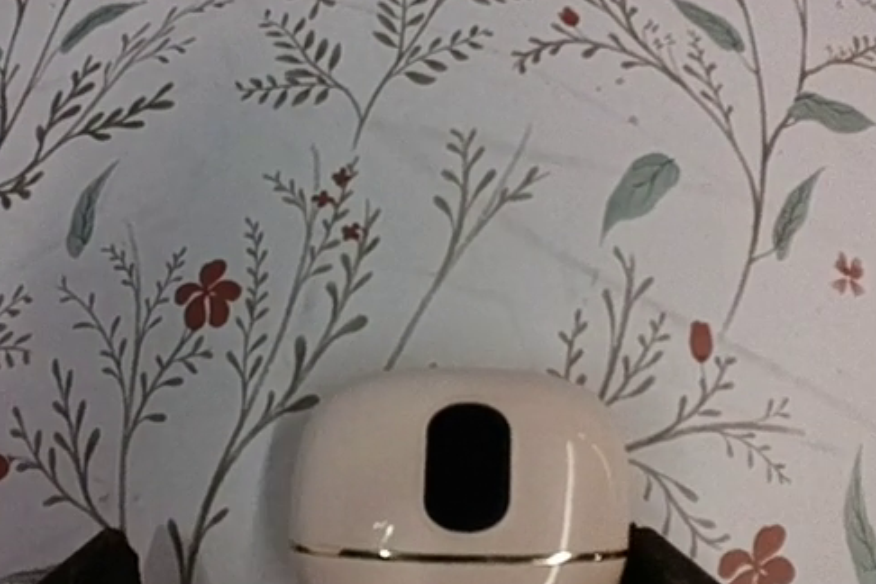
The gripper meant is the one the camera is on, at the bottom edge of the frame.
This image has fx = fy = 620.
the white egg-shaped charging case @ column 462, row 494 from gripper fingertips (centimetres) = 2.2
